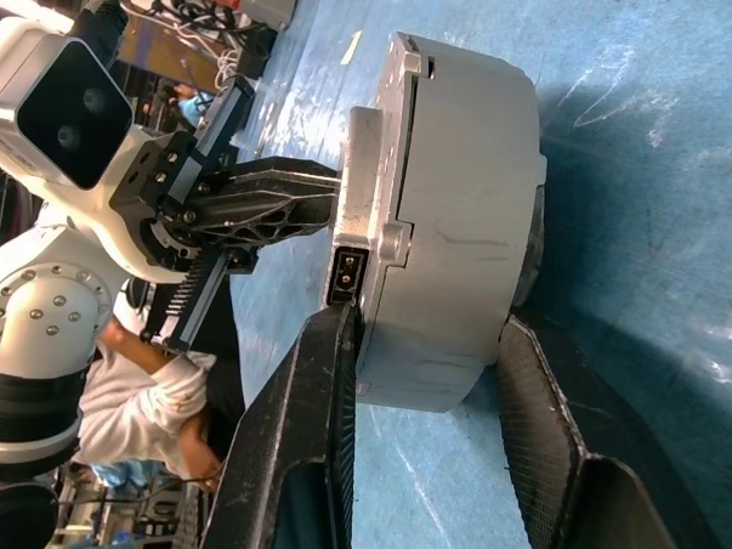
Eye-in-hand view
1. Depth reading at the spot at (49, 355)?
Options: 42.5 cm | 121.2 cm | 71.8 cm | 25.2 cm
25.2 cm
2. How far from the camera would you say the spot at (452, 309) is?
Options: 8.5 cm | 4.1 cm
8.5 cm
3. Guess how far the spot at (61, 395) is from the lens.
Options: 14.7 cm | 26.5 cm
26.5 cm
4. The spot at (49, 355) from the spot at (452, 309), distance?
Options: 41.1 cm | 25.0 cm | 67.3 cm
25.0 cm
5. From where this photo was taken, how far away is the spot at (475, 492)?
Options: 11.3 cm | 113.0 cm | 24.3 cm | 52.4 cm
11.3 cm
